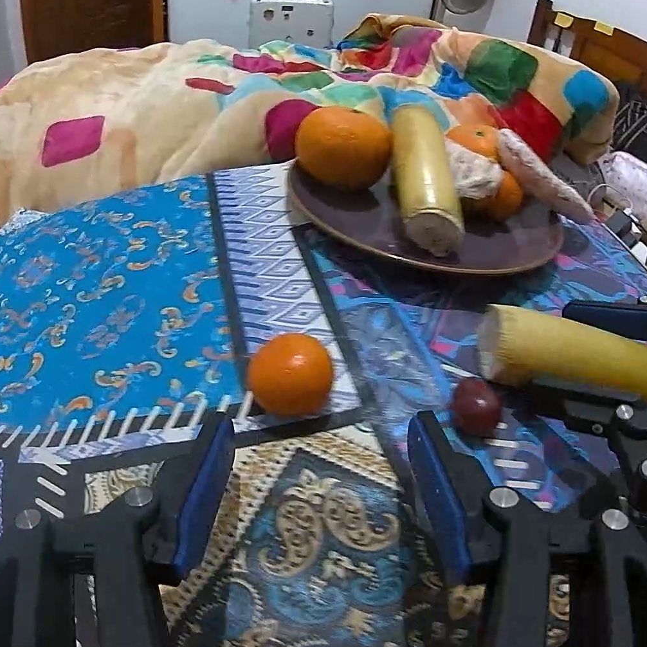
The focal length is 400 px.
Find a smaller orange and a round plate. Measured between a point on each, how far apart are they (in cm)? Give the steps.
Smaller orange: at (291, 371), depth ≈ 13.8 cm
Round plate: at (366, 220), depth ≈ 24.4 cm
Difference across the image ≈ 9.0 cm
Depth difference = 24.4 − 13.8 = 10.6 cm
Straight-line distance = √(difference across the image² + depth difference²) = √(9.0² + 10.6²) = 13.9 cm
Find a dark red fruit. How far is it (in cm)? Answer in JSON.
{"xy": [476, 409], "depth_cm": 14.2}
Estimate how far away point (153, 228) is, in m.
0.238
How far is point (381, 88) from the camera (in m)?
0.554
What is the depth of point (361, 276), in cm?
21.1
